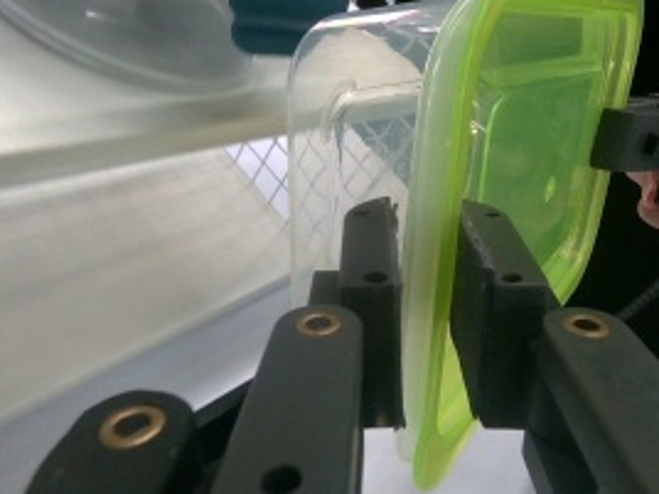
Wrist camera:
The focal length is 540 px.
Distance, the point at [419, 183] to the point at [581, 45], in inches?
4.6 inches
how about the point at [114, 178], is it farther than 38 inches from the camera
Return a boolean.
false
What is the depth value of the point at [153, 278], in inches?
15.1 inches
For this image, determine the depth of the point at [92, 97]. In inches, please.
17.8 inches
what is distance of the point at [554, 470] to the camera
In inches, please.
2.9 inches
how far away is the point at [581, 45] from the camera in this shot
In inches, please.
6.9 inches
